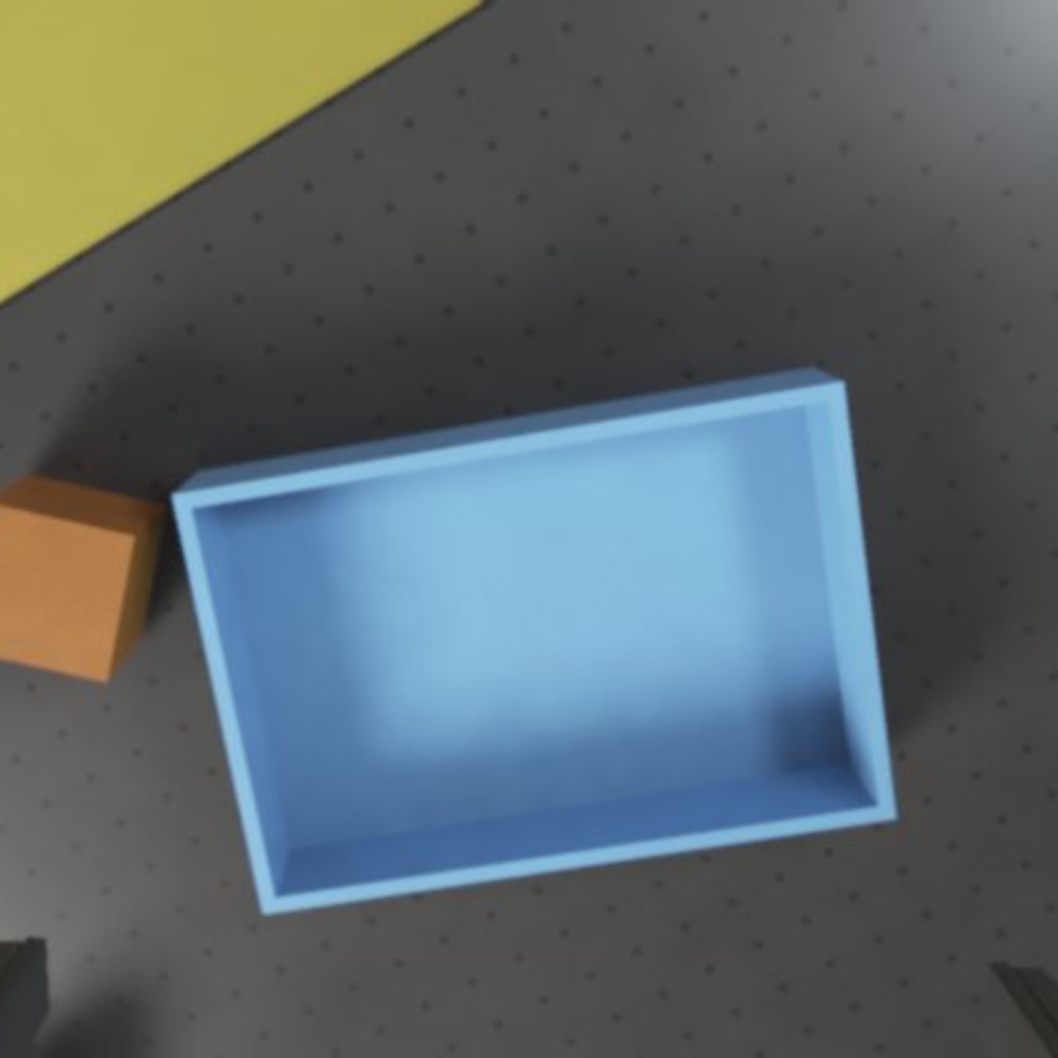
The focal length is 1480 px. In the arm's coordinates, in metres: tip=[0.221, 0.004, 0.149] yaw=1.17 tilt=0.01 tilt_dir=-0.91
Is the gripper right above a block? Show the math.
Block: pixel (60, 576)
Where the gripper would land: (499, 552)
Error right in the picture ≈ -0.093 m
Error up in the picture ≈ 0.000 m
Picture right, in the arm's axes = (cos(yaw), sin(yaw)) = (cos(1.17), sin(1.17)) = (0.390, 0.921)
Picture up, in the arm's axes = (-sin(yaw), cos(yaw)) = (-0.921, 0.390)
Move = error right × picture right + error up × picture up = -0.093 × (0.390, 0.921) + 0.000 × (-0.921, 0.390) = (-0.036, -0.086) m
Target = tip + move = (0.221, 0.004) + (-0.036, -0.086) = (0.185, -0.082) m
Distance to move = √((-0.036)² + (-0.086)²) = 0.093 m
Lined up (within 0.02 m)? 0.093 ≥ 0.02, so no
